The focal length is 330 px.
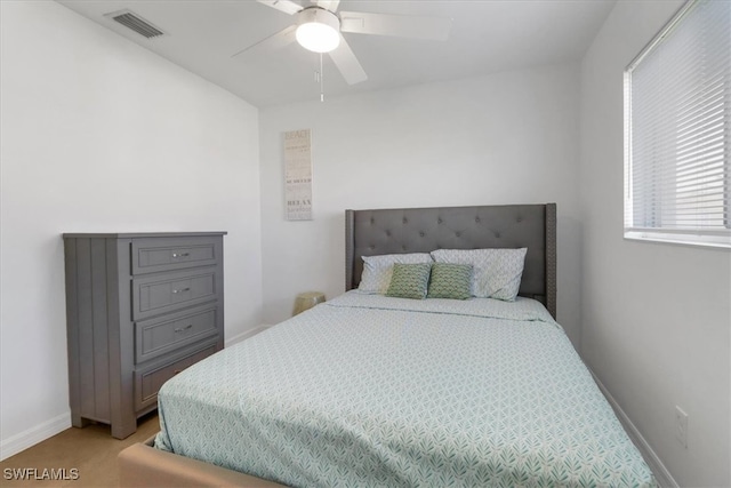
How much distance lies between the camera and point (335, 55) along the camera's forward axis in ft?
6.23

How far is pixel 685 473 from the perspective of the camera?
131 centimetres

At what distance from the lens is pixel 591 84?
241 centimetres

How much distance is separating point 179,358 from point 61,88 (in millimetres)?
1809

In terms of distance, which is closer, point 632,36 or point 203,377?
point 203,377

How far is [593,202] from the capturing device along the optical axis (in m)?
2.37

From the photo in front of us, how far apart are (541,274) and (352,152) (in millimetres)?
2019

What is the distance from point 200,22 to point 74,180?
127 centimetres

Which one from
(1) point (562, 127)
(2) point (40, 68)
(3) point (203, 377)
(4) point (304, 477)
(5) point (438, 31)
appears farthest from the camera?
(1) point (562, 127)

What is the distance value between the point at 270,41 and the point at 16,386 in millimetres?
2319

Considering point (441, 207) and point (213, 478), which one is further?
point (441, 207)

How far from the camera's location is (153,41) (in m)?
2.38

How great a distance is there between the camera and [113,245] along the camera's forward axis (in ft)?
6.08

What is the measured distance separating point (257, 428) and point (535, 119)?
293 cm

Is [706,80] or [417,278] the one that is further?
[417,278]

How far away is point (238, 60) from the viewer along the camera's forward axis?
263cm

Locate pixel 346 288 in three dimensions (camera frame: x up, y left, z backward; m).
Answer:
(-0.41, 0.17, -3.07)

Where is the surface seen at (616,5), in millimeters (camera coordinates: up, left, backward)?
(1402, -1472, -1965)

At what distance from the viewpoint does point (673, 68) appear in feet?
4.89

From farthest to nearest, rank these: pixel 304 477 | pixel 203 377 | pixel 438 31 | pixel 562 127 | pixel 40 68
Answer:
pixel 562 127 → pixel 40 68 → pixel 438 31 → pixel 203 377 → pixel 304 477

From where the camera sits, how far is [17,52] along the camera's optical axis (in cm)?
181

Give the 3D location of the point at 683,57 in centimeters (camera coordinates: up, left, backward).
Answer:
(79, -134, -142)

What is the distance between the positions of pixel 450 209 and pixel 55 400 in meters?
2.98
